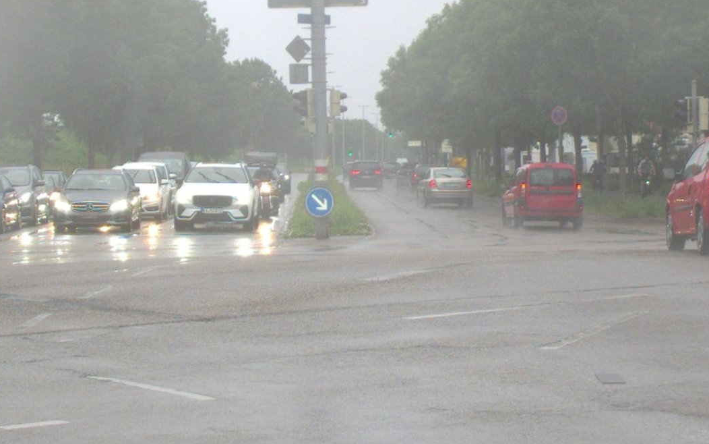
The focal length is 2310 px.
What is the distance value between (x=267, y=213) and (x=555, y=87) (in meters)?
25.9

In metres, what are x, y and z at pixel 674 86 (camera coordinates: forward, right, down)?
(69.97, 9.68, -4.08)

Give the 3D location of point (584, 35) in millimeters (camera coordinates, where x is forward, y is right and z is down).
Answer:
(69800, 6961, -5589)

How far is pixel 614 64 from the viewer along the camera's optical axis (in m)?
70.7

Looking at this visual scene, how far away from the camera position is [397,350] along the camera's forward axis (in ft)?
53.4

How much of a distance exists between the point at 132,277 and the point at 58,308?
10.7 ft

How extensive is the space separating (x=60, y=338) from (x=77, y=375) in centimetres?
256

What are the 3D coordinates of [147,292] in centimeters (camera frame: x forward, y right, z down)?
(2113, -190, 64)

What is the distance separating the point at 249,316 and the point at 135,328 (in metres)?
1.12

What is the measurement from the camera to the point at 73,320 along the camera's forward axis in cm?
1835

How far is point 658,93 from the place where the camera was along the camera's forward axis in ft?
232

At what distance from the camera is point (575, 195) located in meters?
55.8

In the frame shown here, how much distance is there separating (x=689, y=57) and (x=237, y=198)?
19.3 m

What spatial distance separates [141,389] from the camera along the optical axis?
14.1 meters

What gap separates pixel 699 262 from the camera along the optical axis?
81.0 ft

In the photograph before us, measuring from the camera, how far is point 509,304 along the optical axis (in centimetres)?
1978

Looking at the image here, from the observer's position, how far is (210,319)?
18.4 m
